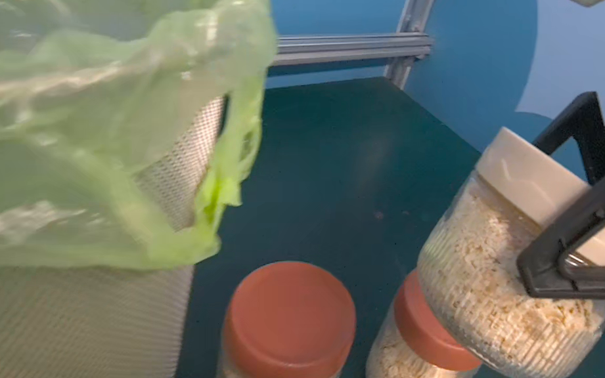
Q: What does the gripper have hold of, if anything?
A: A clear jar with a whitish lid
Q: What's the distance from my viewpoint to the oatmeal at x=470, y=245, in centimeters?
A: 16.4cm
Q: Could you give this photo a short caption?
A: Gripper lifting a jar above a dark green surface
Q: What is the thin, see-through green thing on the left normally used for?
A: It looks like a plastic bag, which is normally used for carrying or holding things.
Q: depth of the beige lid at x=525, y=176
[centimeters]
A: 15.0cm
